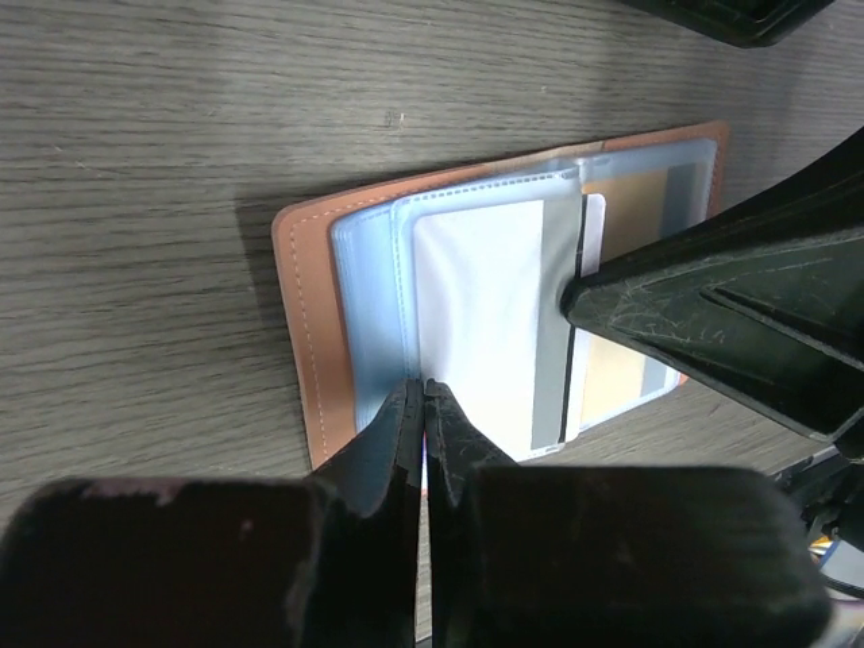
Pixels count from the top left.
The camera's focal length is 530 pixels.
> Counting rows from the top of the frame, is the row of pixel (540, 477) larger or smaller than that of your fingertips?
The row number is larger for pixel (540, 477).
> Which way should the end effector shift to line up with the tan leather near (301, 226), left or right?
Left, no doubt.
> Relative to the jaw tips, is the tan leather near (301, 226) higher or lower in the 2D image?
In the 2D image, the tan leather near (301, 226) appears higher than the jaw tips.
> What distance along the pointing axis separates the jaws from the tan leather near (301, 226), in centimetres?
Approx. 1.5 centimetres.
